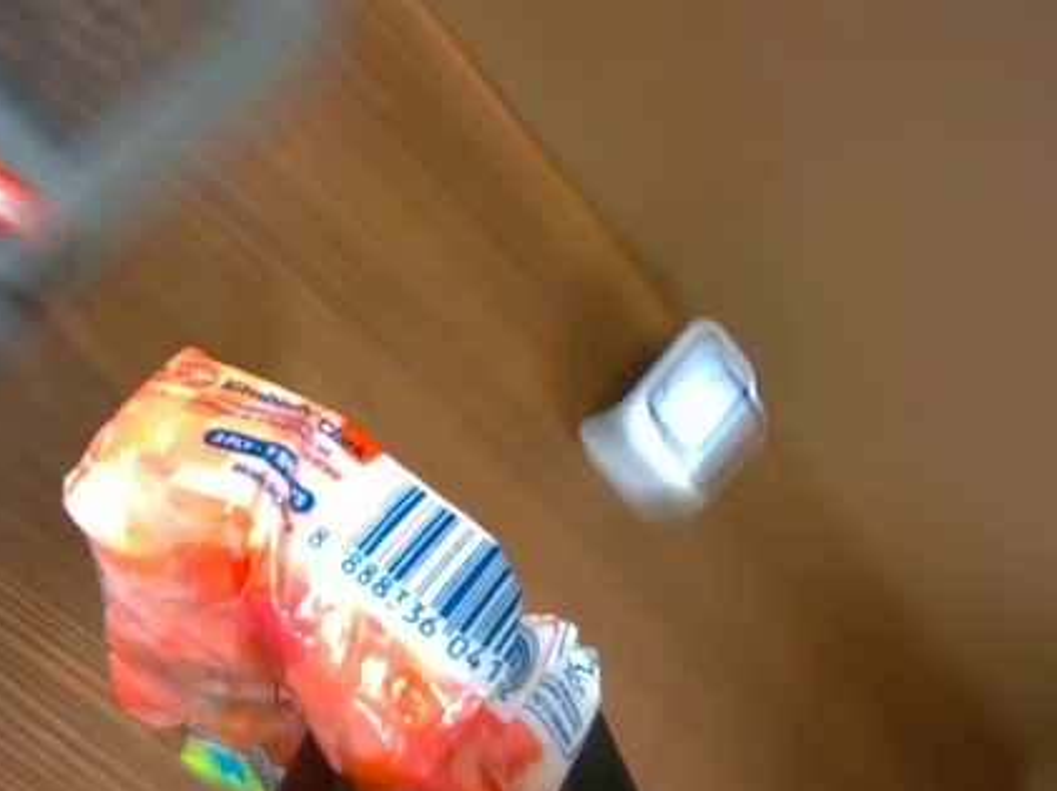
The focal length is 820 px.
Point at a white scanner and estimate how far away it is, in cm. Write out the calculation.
Pixel: (676, 418)
Endpoints: (617, 489), (749, 364)
Span in the image = √((749 − 617)² + (489 − 364)²) = 182 px
True span ≈ 14.9 cm
Depth = focal length × true span ÷ span in the image = 820 × 14.9 ÷ 182 = 67.1 cm
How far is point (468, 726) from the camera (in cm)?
7.6
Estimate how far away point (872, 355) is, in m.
0.636
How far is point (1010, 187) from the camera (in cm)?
48.1
